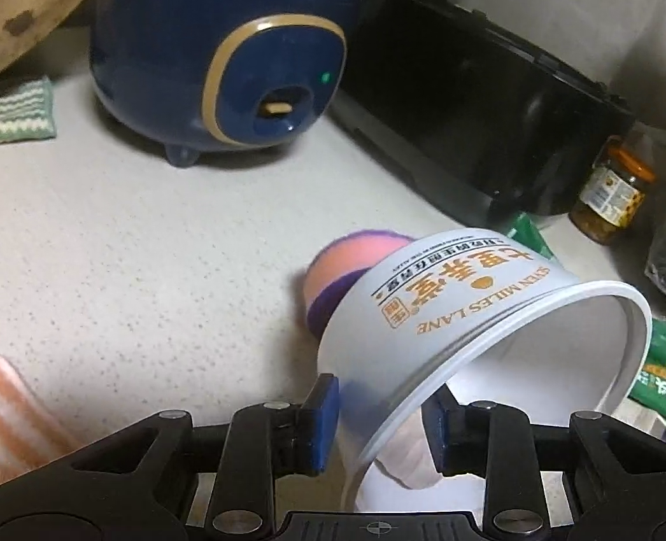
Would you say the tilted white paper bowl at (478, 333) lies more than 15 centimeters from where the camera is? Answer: No.
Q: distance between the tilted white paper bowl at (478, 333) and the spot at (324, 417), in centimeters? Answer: As the crow flies, the tilted white paper bowl at (478, 333) to the spot at (324, 417) is 4.3 centimeters.
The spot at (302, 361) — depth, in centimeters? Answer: The distance from the camera to the spot at (302, 361) is 25.6 centimeters.
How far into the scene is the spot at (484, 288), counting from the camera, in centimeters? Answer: Seen from the camera, the spot at (484, 288) lies at a depth of 12.6 centimeters.
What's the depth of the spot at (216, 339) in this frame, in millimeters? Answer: The depth of the spot at (216, 339) is 248 millimeters.
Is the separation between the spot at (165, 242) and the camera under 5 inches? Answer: No.
